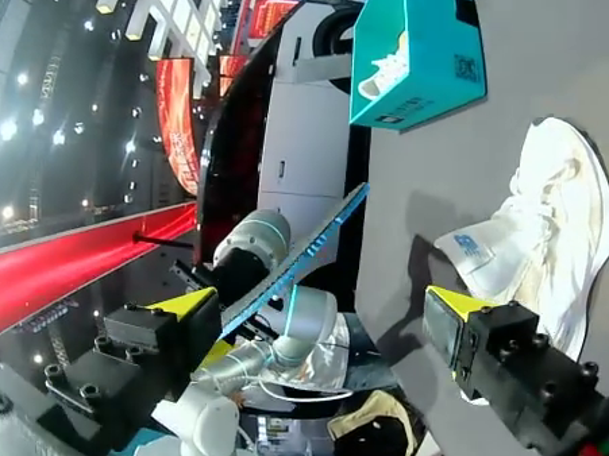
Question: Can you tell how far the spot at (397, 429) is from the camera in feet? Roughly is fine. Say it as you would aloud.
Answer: Four feet

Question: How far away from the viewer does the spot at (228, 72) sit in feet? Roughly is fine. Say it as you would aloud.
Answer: Eighteen feet

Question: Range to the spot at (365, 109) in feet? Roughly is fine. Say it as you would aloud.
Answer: Two feet

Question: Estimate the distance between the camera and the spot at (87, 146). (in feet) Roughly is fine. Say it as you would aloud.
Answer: Thirteen feet

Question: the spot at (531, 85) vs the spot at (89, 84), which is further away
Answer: The spot at (89, 84)

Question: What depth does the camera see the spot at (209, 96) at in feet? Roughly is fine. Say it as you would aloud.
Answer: Nineteen feet

